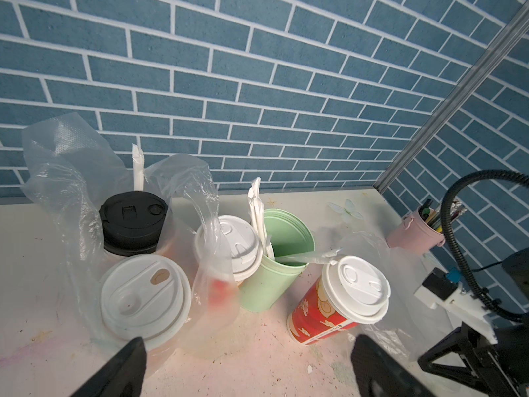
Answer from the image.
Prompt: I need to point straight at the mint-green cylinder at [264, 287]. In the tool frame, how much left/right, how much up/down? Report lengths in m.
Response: right by 0.024, then down by 0.168

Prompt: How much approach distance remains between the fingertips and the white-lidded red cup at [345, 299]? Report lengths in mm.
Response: 139

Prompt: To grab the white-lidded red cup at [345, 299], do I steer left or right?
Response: right

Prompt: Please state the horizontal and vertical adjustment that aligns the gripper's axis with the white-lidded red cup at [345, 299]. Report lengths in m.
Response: right by 0.120, then down by 0.127

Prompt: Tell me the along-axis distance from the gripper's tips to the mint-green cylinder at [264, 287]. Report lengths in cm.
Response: 20.1

